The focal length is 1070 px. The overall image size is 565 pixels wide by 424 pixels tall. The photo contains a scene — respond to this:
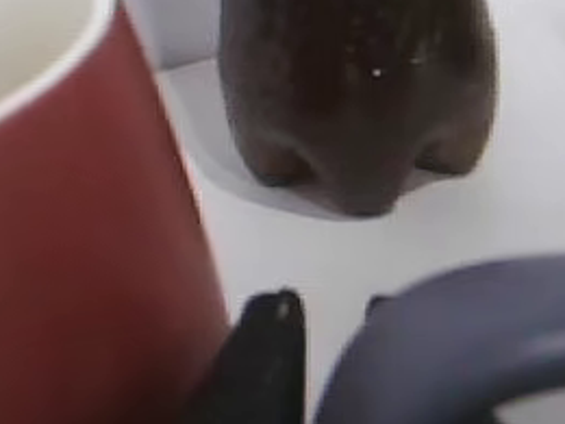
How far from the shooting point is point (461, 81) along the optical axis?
0.222m

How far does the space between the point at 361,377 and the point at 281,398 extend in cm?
1.2

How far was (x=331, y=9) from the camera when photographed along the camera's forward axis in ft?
0.677

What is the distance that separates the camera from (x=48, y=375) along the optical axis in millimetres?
101

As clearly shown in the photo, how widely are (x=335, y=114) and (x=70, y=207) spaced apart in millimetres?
121

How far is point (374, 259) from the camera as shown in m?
0.215

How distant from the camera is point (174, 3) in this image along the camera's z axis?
0.302 meters

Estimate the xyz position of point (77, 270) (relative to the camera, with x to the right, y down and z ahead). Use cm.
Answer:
(-1.9, 0.5, 10.1)

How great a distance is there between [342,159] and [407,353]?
0.138 metres

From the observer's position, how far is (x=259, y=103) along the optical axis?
8.69 inches

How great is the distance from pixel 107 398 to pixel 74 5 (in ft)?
0.163

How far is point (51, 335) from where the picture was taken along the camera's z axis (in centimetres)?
10.0

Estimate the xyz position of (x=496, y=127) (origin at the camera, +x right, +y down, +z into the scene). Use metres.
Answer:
(0.052, -0.020, 0.255)

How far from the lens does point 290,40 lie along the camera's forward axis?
21.1cm

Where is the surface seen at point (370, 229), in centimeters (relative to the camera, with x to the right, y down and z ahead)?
(1.8, 0.4, 22.4)

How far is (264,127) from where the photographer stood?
0.223 metres
